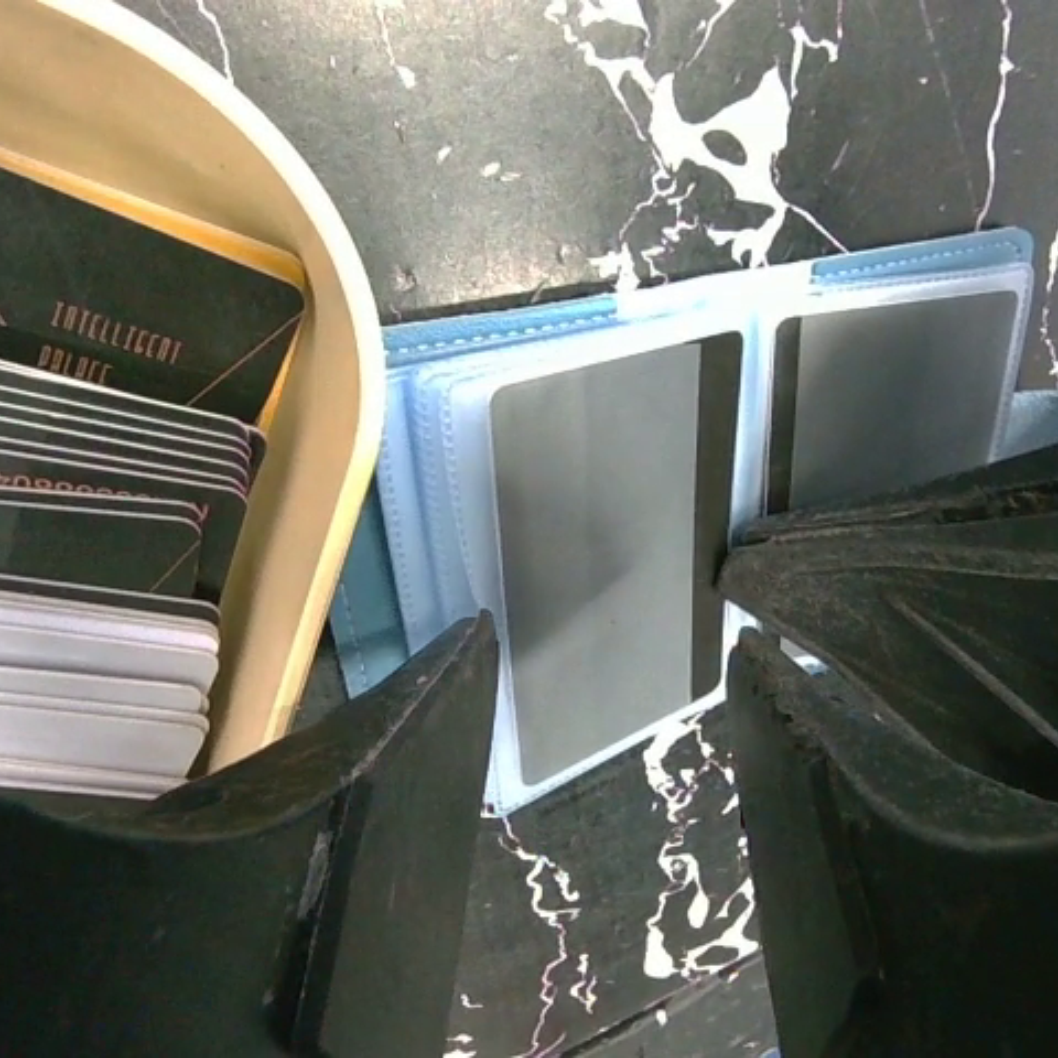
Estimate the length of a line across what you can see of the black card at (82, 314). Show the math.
Actual size ≈ 2.1 cm
Endpoints: (59, 374), (122, 216)
Apparent size = √((122 − 59)² + (374 − 216)²) = 170 px
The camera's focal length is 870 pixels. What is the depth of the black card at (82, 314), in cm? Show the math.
Distance from the camera = focal length × actual size / apparent size = 870 × 2.1 / 170 = 10.7 cm
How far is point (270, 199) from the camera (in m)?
0.097
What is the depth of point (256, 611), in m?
0.120
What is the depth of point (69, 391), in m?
0.105
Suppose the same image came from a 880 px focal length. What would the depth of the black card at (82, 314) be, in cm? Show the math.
Distance from the camera = focal length × actual size / apparent size = 880 × 2.1 / 170 = 10.9 cm
